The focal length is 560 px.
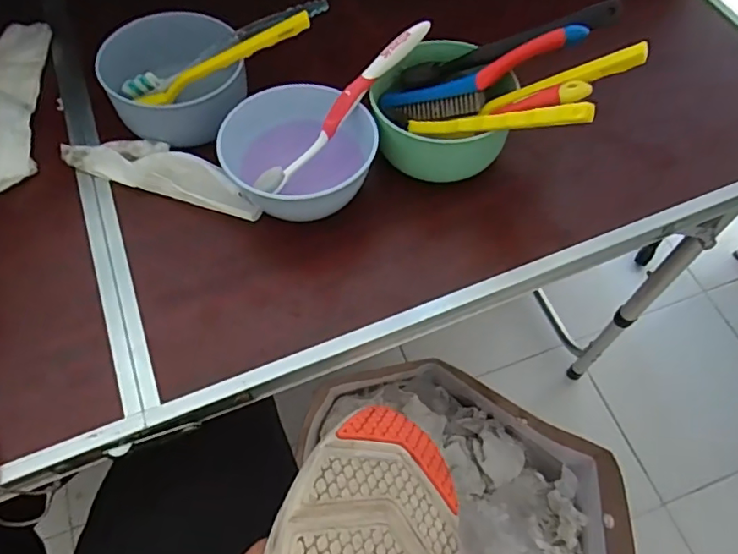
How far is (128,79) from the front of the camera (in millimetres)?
456

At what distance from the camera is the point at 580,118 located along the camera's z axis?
0.337 m

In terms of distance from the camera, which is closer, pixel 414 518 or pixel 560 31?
pixel 414 518

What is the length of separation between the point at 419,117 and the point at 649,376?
782mm

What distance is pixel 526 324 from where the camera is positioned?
3.319 feet

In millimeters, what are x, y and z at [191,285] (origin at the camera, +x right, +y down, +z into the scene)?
(-126, 6, 395)

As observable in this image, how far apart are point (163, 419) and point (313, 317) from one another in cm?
11.5

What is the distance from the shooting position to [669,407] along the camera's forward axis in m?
0.956

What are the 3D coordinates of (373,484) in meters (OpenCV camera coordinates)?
(0.002, 0.116, 0.312)

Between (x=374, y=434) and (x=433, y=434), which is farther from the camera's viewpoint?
(x=433, y=434)

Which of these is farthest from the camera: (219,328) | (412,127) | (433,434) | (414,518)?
(433,434)

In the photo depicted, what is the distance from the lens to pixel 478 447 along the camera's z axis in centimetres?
72.2

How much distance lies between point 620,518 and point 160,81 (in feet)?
2.083

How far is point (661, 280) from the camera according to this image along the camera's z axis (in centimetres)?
67.1

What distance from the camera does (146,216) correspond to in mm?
425

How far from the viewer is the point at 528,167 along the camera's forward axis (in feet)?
1.488

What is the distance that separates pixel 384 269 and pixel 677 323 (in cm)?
81.8

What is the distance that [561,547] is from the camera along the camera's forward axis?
64.7 cm

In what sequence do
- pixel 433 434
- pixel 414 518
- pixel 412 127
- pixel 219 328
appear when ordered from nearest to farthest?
pixel 414 518, pixel 219 328, pixel 412 127, pixel 433 434

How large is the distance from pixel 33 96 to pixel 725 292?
1172mm

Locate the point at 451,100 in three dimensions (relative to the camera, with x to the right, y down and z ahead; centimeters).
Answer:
(6.3, -13.5, 42.5)

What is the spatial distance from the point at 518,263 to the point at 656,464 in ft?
2.312

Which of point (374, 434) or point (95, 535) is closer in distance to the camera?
point (374, 434)
